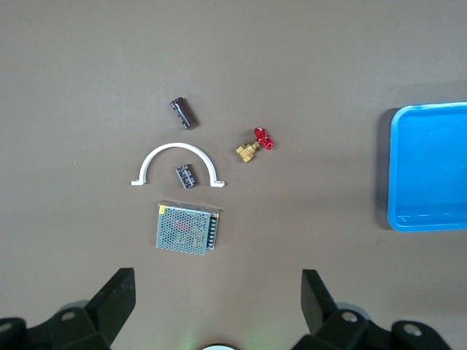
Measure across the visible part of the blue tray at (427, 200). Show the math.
True size ≈ 26.2 cm
Opposite edges: (427, 104), (427, 230)
Apparent size = 230 - 104 = 126 px
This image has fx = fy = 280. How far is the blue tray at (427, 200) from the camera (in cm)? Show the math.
Depth = focal length × true size / apparent size = 280 × 26.2 / 126 = 58.2 cm
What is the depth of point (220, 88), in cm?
58.7
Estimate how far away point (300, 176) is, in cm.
61.6
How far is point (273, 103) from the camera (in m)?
0.589
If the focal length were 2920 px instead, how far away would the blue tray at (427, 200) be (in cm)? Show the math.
Depth = focal length × true size / apparent size = 2920 × 26.2 / 126 = 607.2 cm
